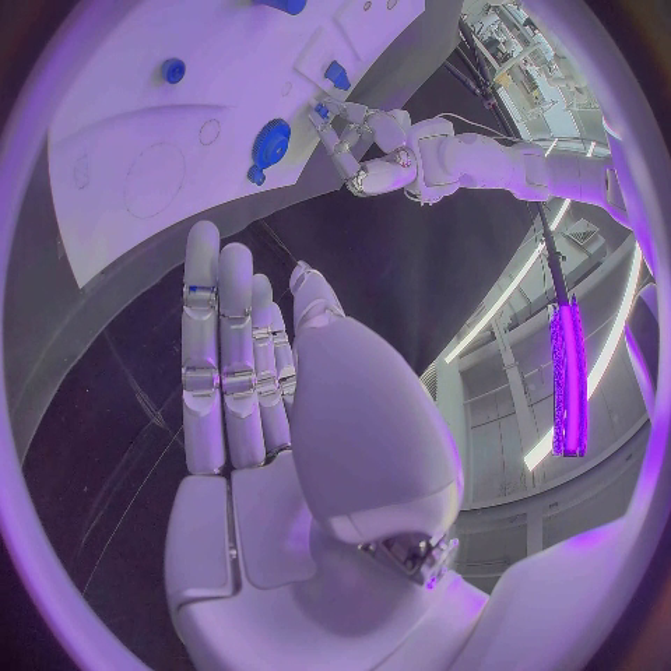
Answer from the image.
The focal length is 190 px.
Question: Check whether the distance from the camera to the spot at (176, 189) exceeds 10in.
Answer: No

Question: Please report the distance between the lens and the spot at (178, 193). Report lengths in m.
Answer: 0.138

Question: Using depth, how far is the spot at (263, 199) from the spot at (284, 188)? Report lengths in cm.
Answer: 6.6

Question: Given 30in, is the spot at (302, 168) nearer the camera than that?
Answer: Yes

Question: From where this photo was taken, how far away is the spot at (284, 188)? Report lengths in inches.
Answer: 13.8

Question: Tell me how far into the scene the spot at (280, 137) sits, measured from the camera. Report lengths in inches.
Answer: 7.4

